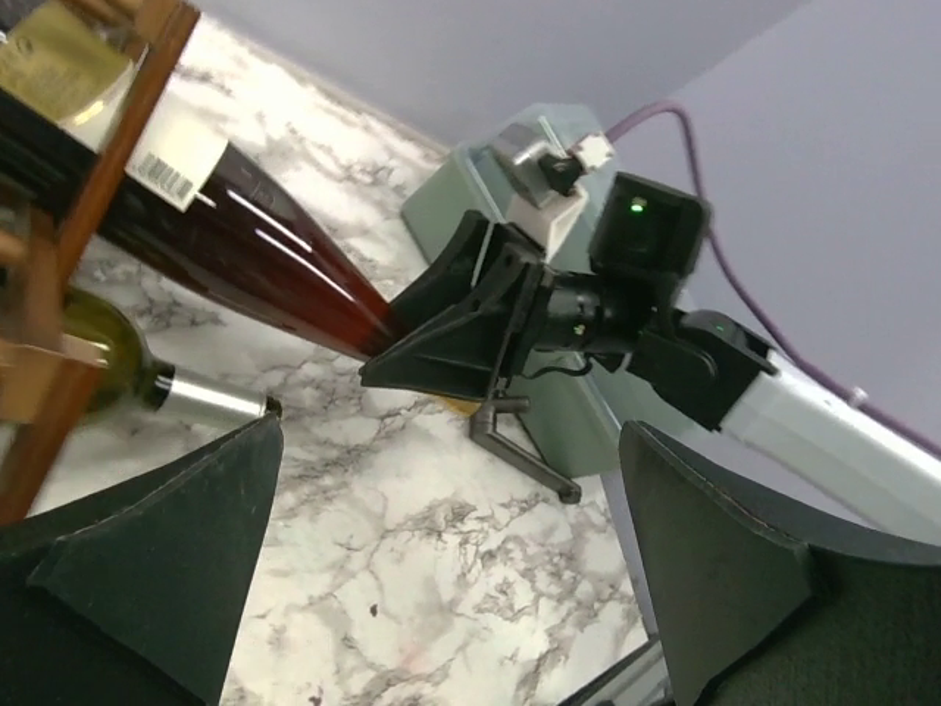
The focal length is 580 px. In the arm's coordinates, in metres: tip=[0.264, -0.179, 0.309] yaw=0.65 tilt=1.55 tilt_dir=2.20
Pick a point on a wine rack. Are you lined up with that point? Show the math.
Wine rack: pixel (50, 371)
Where the gripper would land if lowered vertically: (45, 621)
Error right in the image ~ -0.078 m
Error up in the image ~ 0.005 m
Image right, in the arm's axes = (cos(yaw), sin(yaw)) = (cos(0.65), sin(0.65)) = (0.796, 0.605)
Image up, in the arm's axes = (-sin(yaw), cos(yaw)) = (-0.605, 0.796)
Move = error right * image right + error up * image up = -0.078 * (0.796, 0.605) + 0.005 * (-0.605, 0.796) = (-0.065, -0.043) m
Goal = tip + move = (0.264, -0.179) + (-0.065, -0.043) = (0.199, -0.222) m
Length of the move = sqrt((-0.065)**2 + (-0.043)**2) = 0.078 m
Lined up (within 0.02 m)? 0.078 >= 0.02, so no
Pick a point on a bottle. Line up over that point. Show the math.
Bottle: pixel (141, 381)
Where the gripper would land if lowered vertically: (45, 621)
Error right in the image ~ -0.025 m (measured in the arm's xy plane; from this camera angle, the point appears right of the landing spot)
Error up in the image ~ 0.099 m
Image right, in the arm's axes = (cos(yaw), sin(yaw)) = (cos(0.65), sin(0.65)) = (0.796, 0.605)
Image up, in the arm's axes = (-sin(yaw), cos(yaw)) = (-0.605, 0.796)
Move = error right * image right + error up * image up = -0.025 * (0.796, 0.605) + 0.099 * (-0.605, 0.796) = (-0.080, 0.064) m
Goal = tip + move = (0.264, -0.179) + (-0.080, 0.064) = (0.184, -0.115) m
Length of the move = sqrt((-0.080)**2 + 0.064**2) = 0.102 m
Lined up already (within 0.02 m)? 0.102 >= 0.02, so no
